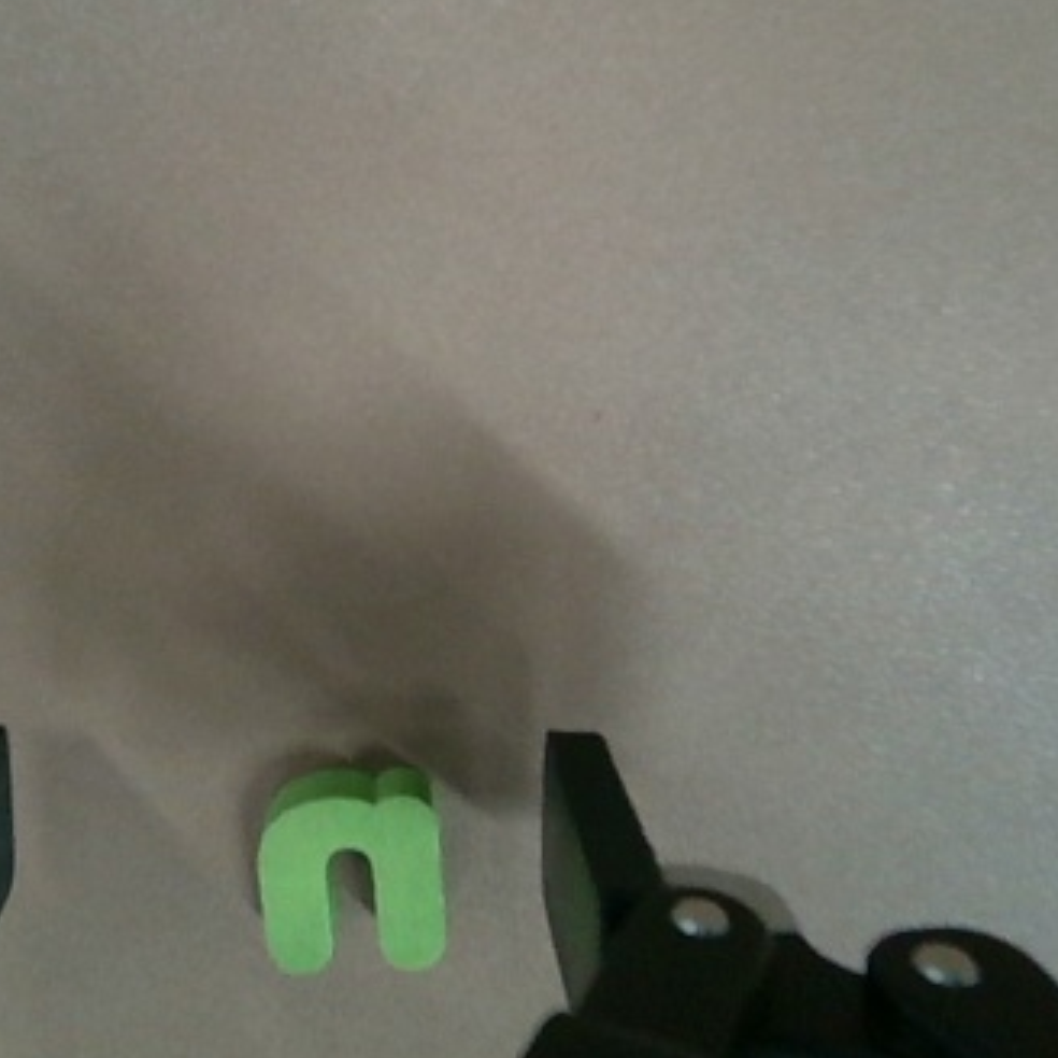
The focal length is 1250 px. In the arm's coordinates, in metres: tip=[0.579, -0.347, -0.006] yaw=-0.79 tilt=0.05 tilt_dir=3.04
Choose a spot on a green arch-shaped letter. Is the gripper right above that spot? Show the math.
Green arch-shaped letter: at (330, 811)
Where the gripper would land: (273, 828)
Gap right in the image ~ 0.008 m
Gap up in the image ~ 0.006 m
Image right, in the arm's axes = (cos(yaw), sin(yaw)) = (cos(-0.79), sin(-0.79)) = (0.704, -0.710)
Image up, in the arm's axes = (-sin(yaw), cos(yaw)) = (0.710, 0.704)
Move = gap right * image right + gap up * image up = 0.008 * (0.704, -0.710) + 0.006 * (0.710, 0.704) = (0.010, -0.001) m
Target = tip + move = (0.579, -0.347) + (0.010, -0.001) = (0.589, -0.348) m
Length of the move = sqrt(0.010**2 + (-0.001)**2) = 0.010 m
Lined up (within 0.02 m)? 0.010 < 0.02, so yes
